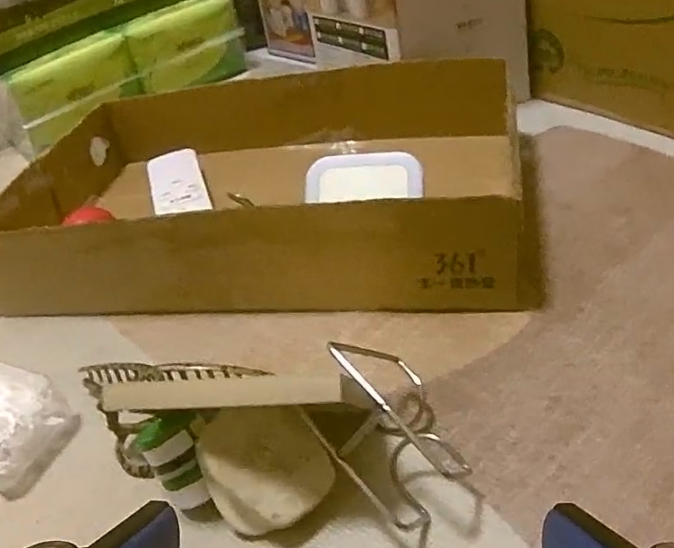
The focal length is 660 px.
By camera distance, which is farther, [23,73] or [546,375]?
[23,73]

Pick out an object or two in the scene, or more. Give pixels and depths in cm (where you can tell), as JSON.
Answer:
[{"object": "flat wooden strip", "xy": [218, 394], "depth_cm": 21.7}, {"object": "bent metal wire holder", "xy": [410, 440]}]

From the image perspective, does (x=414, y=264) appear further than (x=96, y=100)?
No

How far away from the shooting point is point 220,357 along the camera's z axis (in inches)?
13.22

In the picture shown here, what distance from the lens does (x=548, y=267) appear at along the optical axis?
35.3cm

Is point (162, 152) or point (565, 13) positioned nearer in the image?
point (565, 13)

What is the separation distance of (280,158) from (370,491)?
0.323 metres

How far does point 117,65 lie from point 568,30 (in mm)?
432

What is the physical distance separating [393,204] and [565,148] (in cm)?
22.6

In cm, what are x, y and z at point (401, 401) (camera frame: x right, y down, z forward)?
(2.9, 5.6, 29.1)

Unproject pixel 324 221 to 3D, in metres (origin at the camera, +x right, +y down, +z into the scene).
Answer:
(-0.006, -0.025, 0.315)

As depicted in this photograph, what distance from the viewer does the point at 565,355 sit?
0.972 feet

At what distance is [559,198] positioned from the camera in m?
0.411

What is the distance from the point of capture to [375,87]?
48.6 cm

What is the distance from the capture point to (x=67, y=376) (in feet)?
1.131

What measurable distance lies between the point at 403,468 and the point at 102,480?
0.135 metres

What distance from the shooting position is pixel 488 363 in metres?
0.302

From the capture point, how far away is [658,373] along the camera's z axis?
0.277 m
